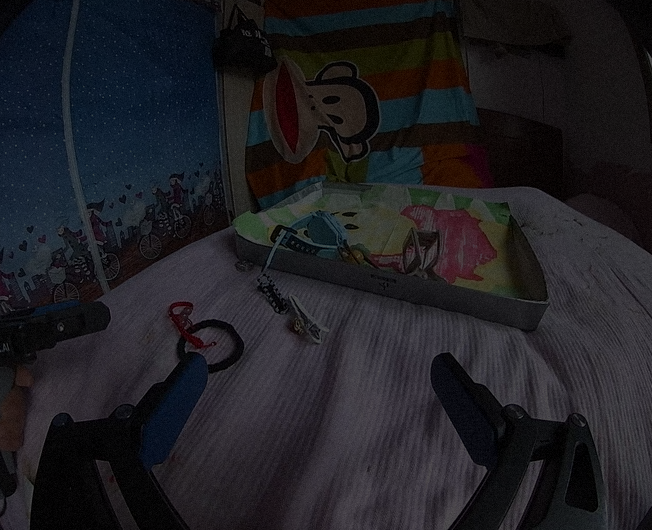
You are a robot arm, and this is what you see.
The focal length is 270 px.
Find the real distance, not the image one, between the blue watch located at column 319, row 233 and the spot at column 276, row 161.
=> 117.2 cm
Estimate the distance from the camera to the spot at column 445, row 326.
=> 19.9 cm
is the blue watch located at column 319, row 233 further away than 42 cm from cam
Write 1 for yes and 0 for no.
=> 0
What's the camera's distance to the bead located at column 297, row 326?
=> 20.7 cm
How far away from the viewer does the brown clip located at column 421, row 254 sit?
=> 22.5 cm
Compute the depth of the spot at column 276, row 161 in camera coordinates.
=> 131.7 cm
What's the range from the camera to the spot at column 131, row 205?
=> 69.7 cm
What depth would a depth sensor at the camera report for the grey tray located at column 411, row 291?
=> 22.8 cm
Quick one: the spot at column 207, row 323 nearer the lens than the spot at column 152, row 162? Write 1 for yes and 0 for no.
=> 1
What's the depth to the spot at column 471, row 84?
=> 118.2 cm
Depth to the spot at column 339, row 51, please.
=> 124.1 cm
